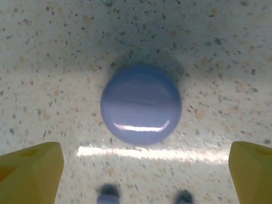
Q: Check whether the lilac charging case at (140, 105) measures more than 10 cm from side to side. Reply YES or NO.
A: NO.
